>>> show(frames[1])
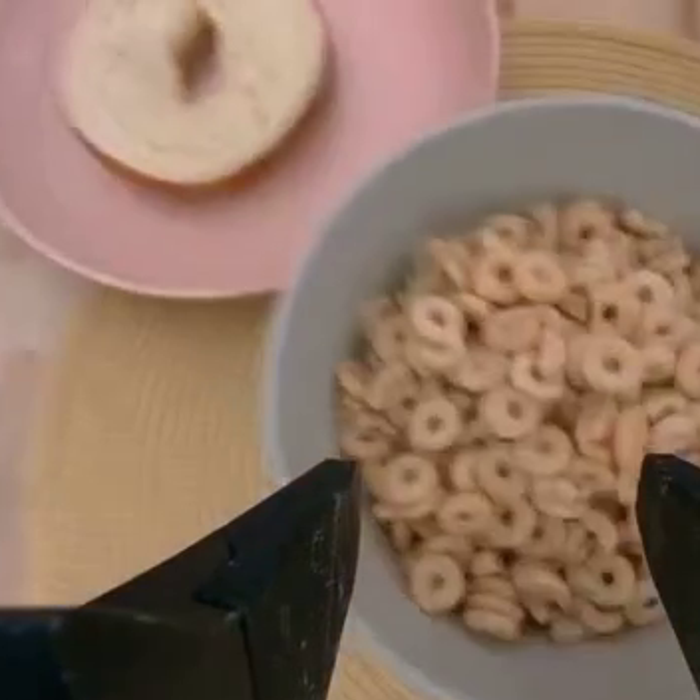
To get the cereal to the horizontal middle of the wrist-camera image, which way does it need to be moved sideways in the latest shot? left
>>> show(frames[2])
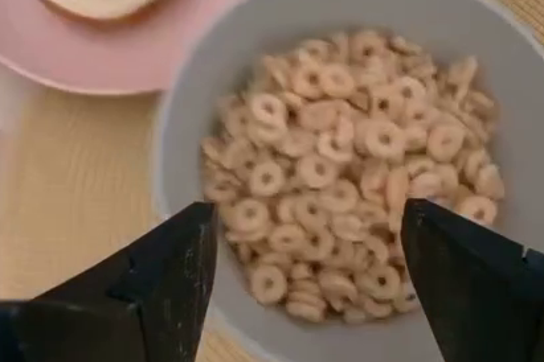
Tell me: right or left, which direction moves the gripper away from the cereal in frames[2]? left
